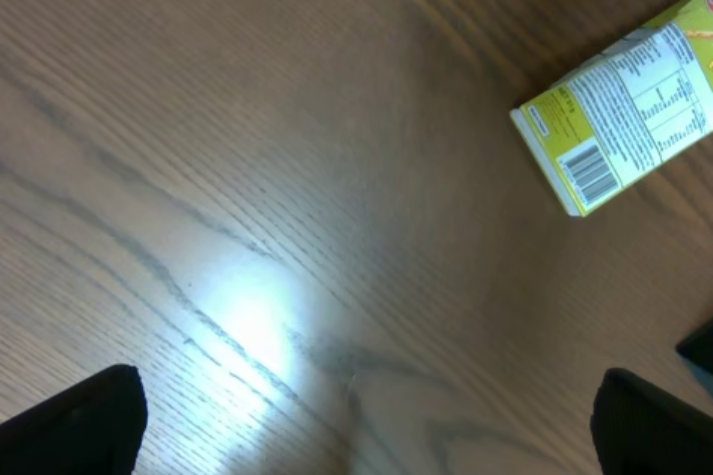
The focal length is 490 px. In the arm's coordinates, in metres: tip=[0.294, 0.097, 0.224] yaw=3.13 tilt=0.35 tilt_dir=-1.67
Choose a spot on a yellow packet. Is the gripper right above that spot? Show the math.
Yellow packet: pixel (688, 73)
Spot straight below the gripper: (352, 230)
Error right in the image ≈ 0.198 m
Error up in the image ≈ 0.100 m
Image right, in the arm's axes = (cos(yaw), sin(yaw)) = (cos(3.13), sin(3.13)) = (-1.000, 0.012)
Image up, in the arm's axes = (-sin(yaw), cos(yaw)) = (-0.012, -1.000)
Move = error right · image right + error up · image up = 0.198 · (-1.000, 0.012) + 0.100 · (-0.012, -1.000) = (-0.199, -0.098) m
Target = tip + move = (0.294, 0.097) + (-0.199, -0.098) = (0.095, -0.001) m
Length of the move = √((-0.199)² + (-0.098)²) = 0.222 m
Lined up (within 0.02 m)? 0.222 ≥ 0.02, so no
